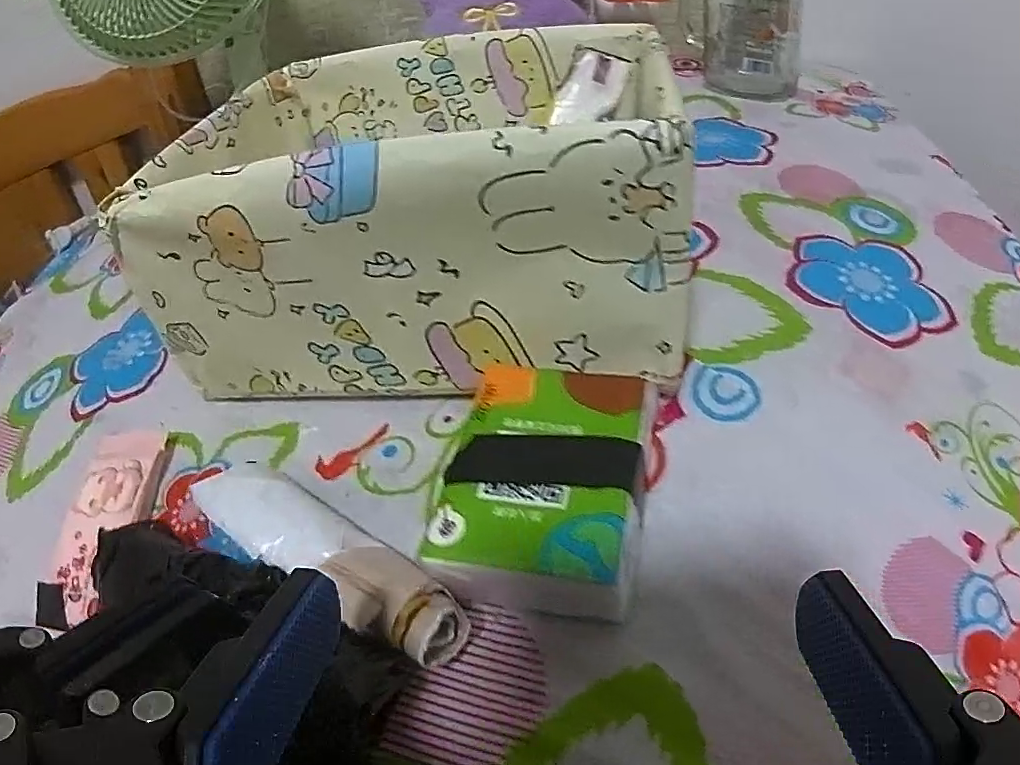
Scanned at equal distance, which of the green tissue pack at pixel (540, 501) or the yellow cartoon-print fabric box at pixel (384, 221) would fill fewer pixels of a time-of-flight sensor's image?

the green tissue pack

If a gripper is opened to exactly fit the green tissue pack at pixel (540, 501) and then used on the yellow cartoon-print fabric box at pixel (384, 221), would the opening be too wide or too narrow?

too narrow

